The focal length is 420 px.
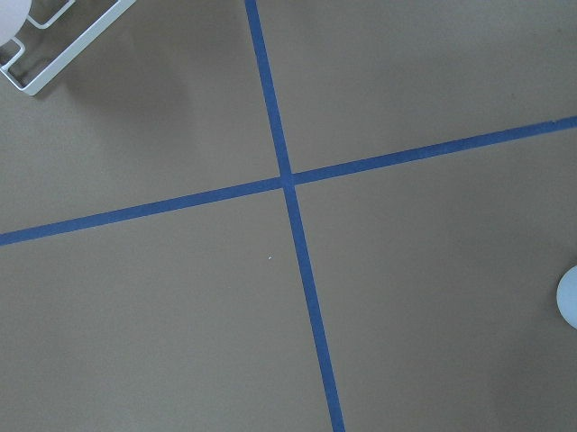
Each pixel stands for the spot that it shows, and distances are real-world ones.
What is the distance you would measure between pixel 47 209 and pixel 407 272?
316mm

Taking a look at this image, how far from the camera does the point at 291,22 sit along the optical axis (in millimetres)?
367

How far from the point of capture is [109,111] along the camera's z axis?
36.7 cm

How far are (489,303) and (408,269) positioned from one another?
7.4 centimetres

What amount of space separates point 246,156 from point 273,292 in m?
0.120

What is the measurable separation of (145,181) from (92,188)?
4.7 cm

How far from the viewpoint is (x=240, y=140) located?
1.193 ft

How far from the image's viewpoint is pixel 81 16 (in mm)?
368

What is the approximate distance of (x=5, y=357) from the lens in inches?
14.20

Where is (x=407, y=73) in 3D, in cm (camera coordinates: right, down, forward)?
(10.2, -12.6, 36.3)

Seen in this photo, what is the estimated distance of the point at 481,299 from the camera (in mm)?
354

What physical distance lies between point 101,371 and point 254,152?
0.229 m

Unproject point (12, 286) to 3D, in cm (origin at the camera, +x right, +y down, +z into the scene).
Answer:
(-24.0, 5.9, 36.3)

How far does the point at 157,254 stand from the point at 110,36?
19.7cm

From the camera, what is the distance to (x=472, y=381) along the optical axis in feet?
1.154

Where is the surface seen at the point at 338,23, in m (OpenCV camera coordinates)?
(0.043, -0.170, 0.366)

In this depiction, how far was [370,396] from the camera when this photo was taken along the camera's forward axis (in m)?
0.353

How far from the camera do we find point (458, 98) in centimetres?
36.1
